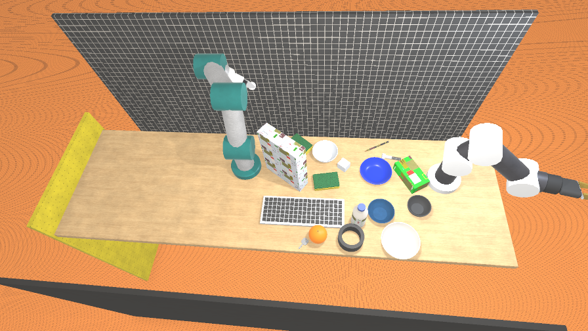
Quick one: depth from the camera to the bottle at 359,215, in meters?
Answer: approximately 1.29m
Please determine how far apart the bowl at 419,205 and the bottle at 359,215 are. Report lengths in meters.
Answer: approximately 0.31m
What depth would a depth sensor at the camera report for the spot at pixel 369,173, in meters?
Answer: approximately 1.52m
